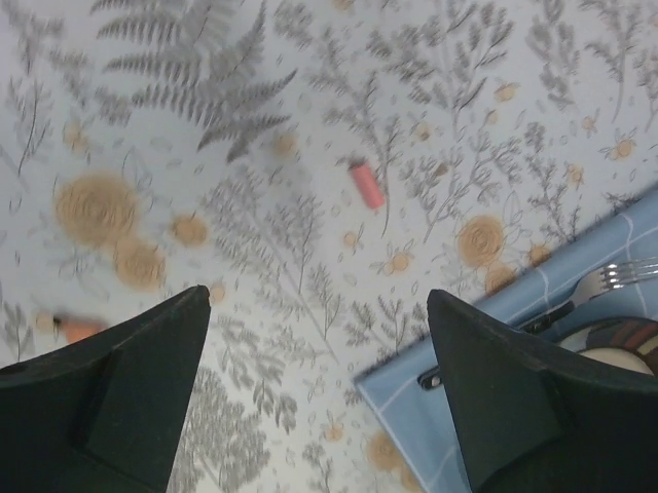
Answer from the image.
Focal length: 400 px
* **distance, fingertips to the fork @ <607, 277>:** 29.2 cm
